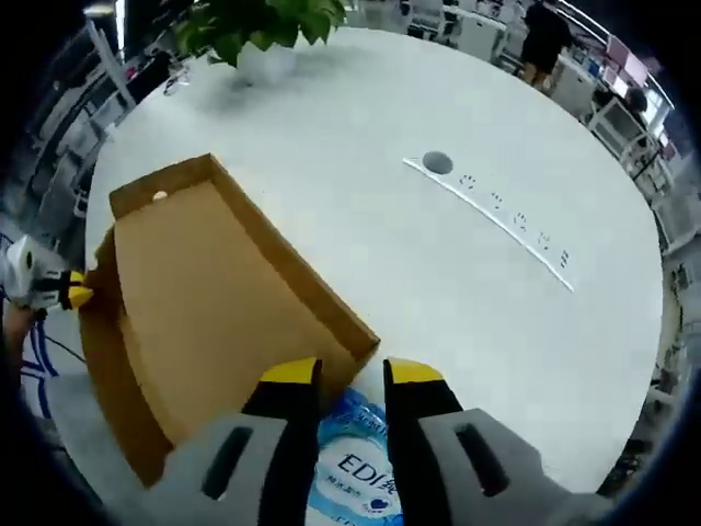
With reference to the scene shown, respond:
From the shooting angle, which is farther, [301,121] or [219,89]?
[219,89]

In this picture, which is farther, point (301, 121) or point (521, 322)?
point (301, 121)

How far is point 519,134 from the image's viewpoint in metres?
0.29

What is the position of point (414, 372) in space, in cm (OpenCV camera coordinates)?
(2.9, 5.1, 9.3)

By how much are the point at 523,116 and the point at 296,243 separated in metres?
0.51

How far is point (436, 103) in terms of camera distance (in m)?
0.32

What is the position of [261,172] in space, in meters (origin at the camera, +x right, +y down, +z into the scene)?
(-0.121, -0.116, 0.277)

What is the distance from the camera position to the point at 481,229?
0.23m

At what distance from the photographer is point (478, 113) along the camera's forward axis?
0.31 m

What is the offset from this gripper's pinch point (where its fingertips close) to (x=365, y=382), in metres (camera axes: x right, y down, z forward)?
(0.001, 0.053, 0.054)

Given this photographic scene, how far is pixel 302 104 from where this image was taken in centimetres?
33.4

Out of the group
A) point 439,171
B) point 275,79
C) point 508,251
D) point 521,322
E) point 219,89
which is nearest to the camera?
point 521,322

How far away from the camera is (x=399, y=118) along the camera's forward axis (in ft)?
0.98

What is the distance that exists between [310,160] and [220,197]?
0.406ft

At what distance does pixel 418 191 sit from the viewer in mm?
248

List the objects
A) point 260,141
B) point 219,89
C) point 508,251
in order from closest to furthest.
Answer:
point 508,251 → point 260,141 → point 219,89

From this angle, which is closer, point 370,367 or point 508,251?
point 370,367

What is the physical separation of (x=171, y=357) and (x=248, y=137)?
0.33 metres

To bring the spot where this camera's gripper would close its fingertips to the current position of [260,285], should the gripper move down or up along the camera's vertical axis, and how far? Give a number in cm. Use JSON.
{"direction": "up", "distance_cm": 3.2}

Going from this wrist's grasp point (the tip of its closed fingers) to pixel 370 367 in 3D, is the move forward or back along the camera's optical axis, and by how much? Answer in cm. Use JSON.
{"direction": "forward", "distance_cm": 5.9}

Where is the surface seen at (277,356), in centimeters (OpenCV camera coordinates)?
(-5.5, 7.3, 15.6)

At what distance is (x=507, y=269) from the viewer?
207 mm

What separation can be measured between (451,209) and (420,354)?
0.514 feet

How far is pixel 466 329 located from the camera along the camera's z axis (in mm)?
190

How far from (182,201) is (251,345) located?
0.663 ft

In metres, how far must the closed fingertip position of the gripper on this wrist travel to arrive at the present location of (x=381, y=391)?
0.08

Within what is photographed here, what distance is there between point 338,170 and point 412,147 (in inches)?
4.13
